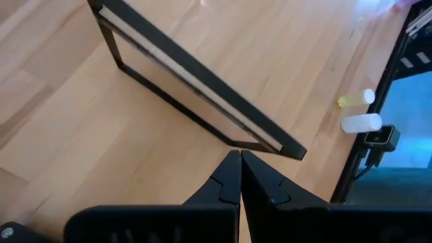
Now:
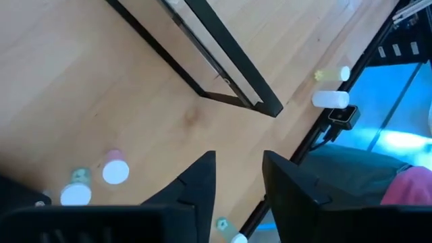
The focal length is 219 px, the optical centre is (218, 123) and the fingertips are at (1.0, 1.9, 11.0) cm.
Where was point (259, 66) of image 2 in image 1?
[277, 114]
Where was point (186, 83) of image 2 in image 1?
[214, 136]
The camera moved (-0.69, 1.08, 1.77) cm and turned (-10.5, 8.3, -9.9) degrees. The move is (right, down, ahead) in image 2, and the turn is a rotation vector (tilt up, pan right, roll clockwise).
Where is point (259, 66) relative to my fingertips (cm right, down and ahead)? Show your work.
Match in image 1: (277, 114)
Lens distortion: small
Corrected for the turn = (277, 114) rotated by (10.5, -8.3, 9.9) degrees = (249, 82)
Parallax in y = 82 - 66 = 16 px
Pixels from centre = 82 - 123 = -41 px
Depth = (focal length * move down - pixels from centre * move ahead) / parallax = (219 * 1.08 - (-41) * 1.77) / 16 = (236.52 - (-72.57)) / 16 = 309.09 / 16 = 19.3 cm
Right of the camera = (x - centre x) * depth / focal length = (259 - 218) * 19.3 / 219 = 3.6 cm
Down from the camera = (y - centre y) * depth / focal length = (66 - 123) * 19.3 / 219 = -5.0 cm
Offset = (right, down, depth) - fingertips = (3.6, -5.0, 19.3) - (1.0, 1.9, 11.0) = (2.6, -6.9, 8.3) cm
If I closed now, would that point be between the fingertips? no
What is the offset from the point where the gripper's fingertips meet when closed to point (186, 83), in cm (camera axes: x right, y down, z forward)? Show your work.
Match in image 1: (214, 136)
Lens distortion: small
Corrected for the turn = (214, 136) rotated by (10.5, -8.3, 9.9) degrees = (183, 92)
Parallax in y = 92 - 83 = 9 px, too small to triangulate
Depth: about 31.9 cm
Right of the camera = (x - centre x) * depth / focal length = (186 - 218) * 31.9 / 219 = -4.7 cm
Down from the camera = (y - centre y) * depth / focal length = (83 - 123) * 31.9 / 219 = -5.8 cm
Offset = (right, down, depth) - fingertips = (-4.7, -5.8, 31.9) - (1.0, 1.9, 11.0) = (-5.7, -7.7, 20.9) cm
If I closed now, would that point be between the fingertips? no
